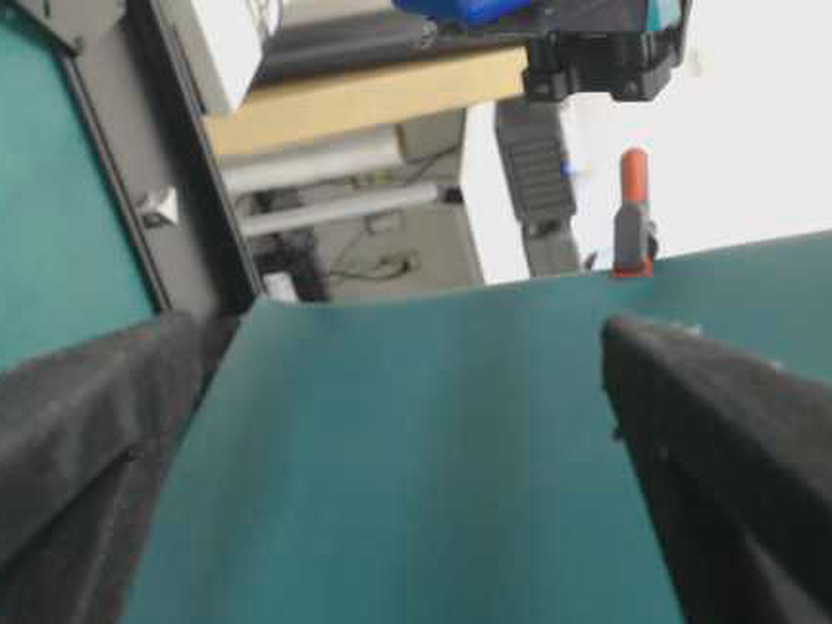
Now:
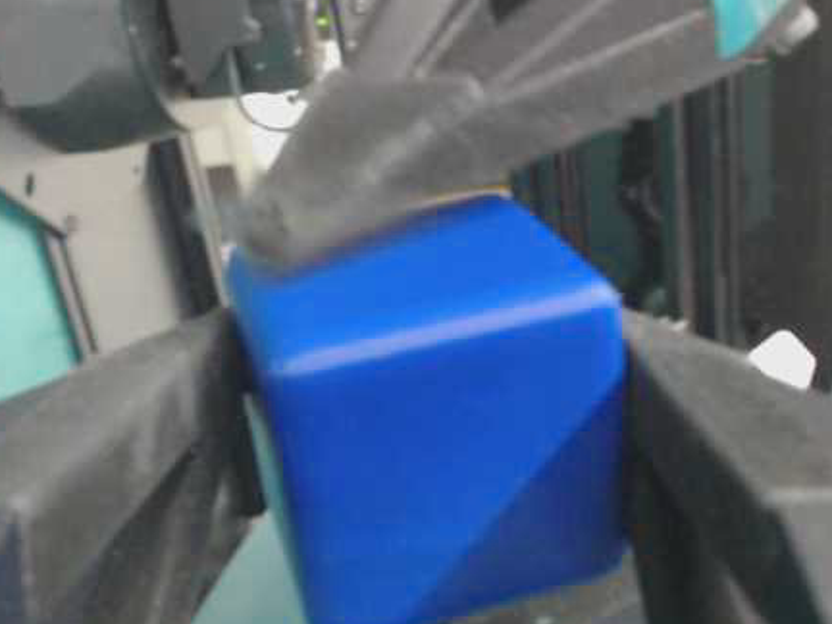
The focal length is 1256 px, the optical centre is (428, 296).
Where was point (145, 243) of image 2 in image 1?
[131, 70]
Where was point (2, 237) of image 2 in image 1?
[28, 56]
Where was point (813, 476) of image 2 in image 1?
on the gripper
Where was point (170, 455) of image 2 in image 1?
on the gripper
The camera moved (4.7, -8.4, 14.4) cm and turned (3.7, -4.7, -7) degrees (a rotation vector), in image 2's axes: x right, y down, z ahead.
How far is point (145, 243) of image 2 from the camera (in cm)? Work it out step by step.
Same point in image 1: (131, 70)
Lens distortion: small
Corrected for the turn = (131, 70) rotated by (-3.7, 4.7, 7) degrees = (264, 128)
Disparity in x = 264 − 145 = 119 px
Pixels from centre = 264 − 428 = -164 px
Depth = (focal length × move right − pixels from centre × move ahead) / disparity = (1256 × 4.7 − (-164) × 14.4) / 119 = (5903.2 − (-2361.6)) / 119 = 8264.8 / 119 = 69.5 cm
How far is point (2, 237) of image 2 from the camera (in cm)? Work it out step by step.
Same point in image 1: (28, 56)
Lens distortion: small
Corrected for the turn = (28, 56) rotated by (-3.7, 4.7, 7) degrees = (168, 104)
Disparity in x = 168 − 2 = 166 px
Pixels from centre = 168 − 428 = -260 px
Depth = (focal length × move right − pixels from centre × move ahead) / disparity = (1256 × 4.7 − (-260) × 14.4) / 166 = (5903.2 − (-3744)) / 166 = 9647.2 / 166 = 58.1 cm
